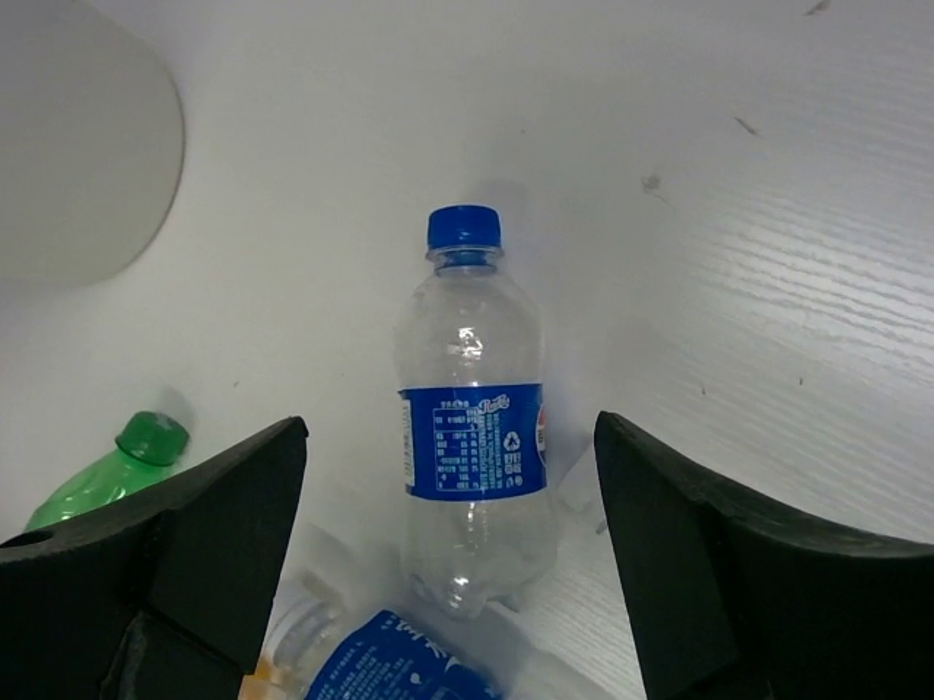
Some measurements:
Does the blue-capped bottle at (482, 528) need a smaller clear spot on the shelf than the blue cap at (461, 225) before the robot sets it down?
a) no
b) yes
Answer:
a
Treated as a south-up map, would the blue cap at (461, 225) lie to the south of the blue-capped bottle at (482, 528)?
a) no
b) yes
Answer:
b
Scanning the image like a line of English text, which would you come to first, the blue-capped bottle at (482, 528) or the green bottle at (151, 444)?
a) the blue-capped bottle
b) the green bottle
Answer:
b
Which is more likely to get stuck when fed through a small hole, the blue cap at (461, 225) or the blue-capped bottle at (482, 528)?
a) the blue cap
b) the blue-capped bottle
Answer:
b
In the camera image, which one lacks the other on its right side: the blue-capped bottle at (482, 528) or the green bottle at (151, 444)?
a) the green bottle
b) the blue-capped bottle
Answer:
b
